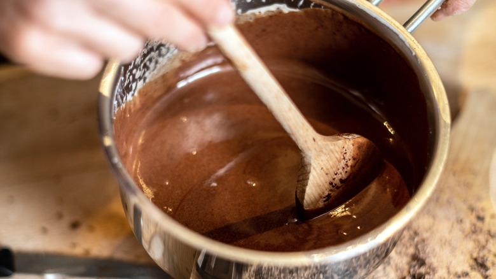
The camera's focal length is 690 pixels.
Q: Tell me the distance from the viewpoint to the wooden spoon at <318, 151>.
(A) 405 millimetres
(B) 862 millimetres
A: A
